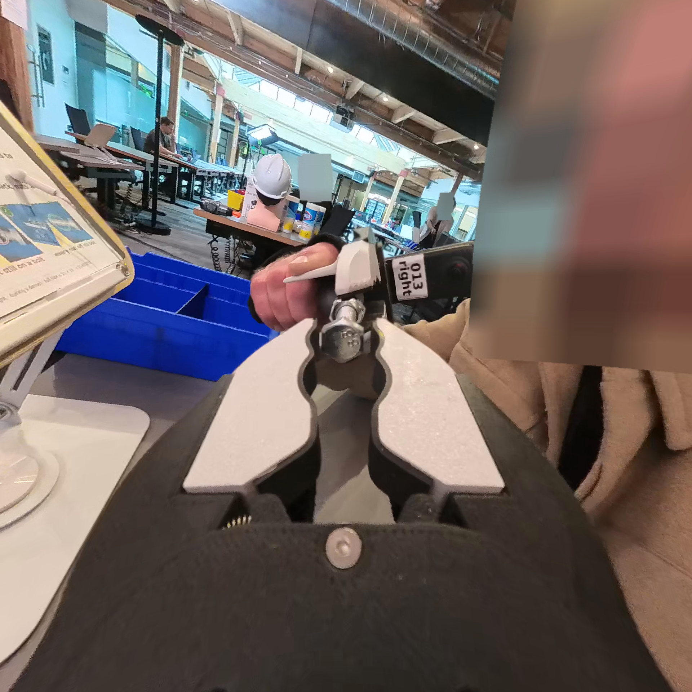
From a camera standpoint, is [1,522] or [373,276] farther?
[1,522]

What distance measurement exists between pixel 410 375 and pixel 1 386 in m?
0.38

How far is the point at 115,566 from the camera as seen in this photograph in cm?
5.0

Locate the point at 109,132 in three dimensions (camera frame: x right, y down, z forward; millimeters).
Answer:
(-2188, -1974, 2684)

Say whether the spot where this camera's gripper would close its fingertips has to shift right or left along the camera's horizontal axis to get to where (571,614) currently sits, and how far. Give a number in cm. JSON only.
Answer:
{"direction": "right", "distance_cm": 3.3}

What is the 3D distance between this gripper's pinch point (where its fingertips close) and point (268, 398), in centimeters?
6.8

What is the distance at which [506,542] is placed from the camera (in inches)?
2.10

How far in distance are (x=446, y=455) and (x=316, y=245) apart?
0.17 meters

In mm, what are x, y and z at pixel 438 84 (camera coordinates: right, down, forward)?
(1109, -3149, 3496)

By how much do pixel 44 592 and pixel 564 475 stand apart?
0.43m

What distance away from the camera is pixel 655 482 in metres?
0.22

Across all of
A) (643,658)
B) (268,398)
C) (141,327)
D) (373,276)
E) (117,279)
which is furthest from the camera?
(141,327)

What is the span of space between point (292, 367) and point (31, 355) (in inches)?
12.06

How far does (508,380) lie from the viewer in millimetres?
352

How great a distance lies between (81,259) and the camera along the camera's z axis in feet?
0.80

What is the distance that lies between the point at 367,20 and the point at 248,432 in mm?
4241

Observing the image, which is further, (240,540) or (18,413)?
(18,413)

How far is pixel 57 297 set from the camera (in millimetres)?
206

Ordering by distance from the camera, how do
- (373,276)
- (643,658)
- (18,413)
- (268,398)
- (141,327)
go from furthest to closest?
1. (141,327)
2. (18,413)
3. (373,276)
4. (268,398)
5. (643,658)

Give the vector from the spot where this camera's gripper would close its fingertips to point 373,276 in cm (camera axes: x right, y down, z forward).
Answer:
(1.6, -3.1, 2.9)

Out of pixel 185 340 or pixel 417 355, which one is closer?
pixel 417 355

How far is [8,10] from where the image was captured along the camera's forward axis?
8.452ft

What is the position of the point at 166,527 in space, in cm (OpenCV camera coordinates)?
(-3.4, 3.4, 5.5)

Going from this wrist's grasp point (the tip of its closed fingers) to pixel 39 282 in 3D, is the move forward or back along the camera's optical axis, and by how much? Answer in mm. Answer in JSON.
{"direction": "forward", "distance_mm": 56}

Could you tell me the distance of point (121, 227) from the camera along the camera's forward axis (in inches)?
128.24

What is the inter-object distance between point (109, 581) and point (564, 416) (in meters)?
0.37

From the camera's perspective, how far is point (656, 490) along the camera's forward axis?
0.22 m
